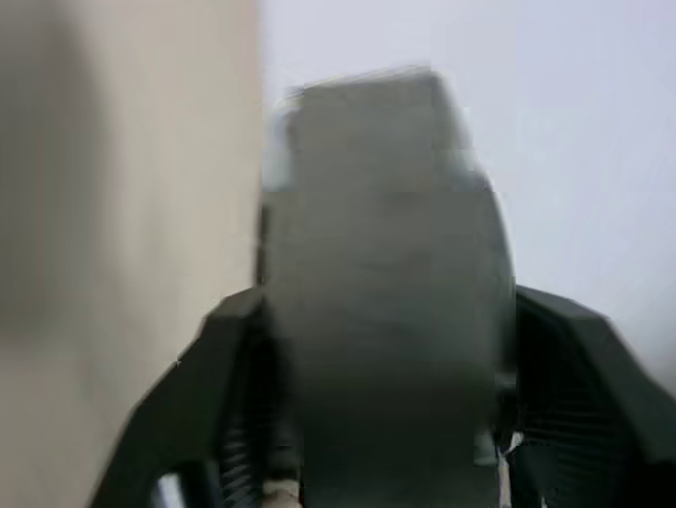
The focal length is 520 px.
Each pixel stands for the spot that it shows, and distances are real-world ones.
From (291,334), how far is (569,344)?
4.0cm

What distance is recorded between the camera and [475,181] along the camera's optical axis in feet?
0.28

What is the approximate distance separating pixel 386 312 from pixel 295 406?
0.02 metres

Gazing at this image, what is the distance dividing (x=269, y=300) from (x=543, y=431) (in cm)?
4.7

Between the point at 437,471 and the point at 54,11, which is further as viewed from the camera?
the point at 54,11

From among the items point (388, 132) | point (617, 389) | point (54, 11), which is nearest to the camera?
point (617, 389)

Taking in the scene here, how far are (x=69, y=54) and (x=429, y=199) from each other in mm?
147

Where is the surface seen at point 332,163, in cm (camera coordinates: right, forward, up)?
(-0.1, 9.0, 1.6)

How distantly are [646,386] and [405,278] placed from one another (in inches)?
1.35

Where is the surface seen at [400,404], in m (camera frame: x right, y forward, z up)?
(0.009, 0.074, -0.022)

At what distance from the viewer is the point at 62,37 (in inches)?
6.56

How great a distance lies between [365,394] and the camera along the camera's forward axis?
2.94 inches

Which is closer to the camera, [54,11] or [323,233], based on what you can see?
[323,233]

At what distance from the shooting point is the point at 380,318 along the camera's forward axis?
0.246 feet

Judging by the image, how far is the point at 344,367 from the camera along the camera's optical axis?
0.07m

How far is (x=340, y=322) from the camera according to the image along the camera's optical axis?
0.248 ft

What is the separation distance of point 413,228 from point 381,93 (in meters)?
0.04

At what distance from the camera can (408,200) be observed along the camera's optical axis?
0.08 m

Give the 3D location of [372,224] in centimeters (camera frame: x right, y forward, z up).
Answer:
(0.5, 8.1, 0.5)

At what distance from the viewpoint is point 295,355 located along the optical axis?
7.5 cm

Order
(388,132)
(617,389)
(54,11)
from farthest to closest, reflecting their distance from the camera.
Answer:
(54,11) > (388,132) > (617,389)

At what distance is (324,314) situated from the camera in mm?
76
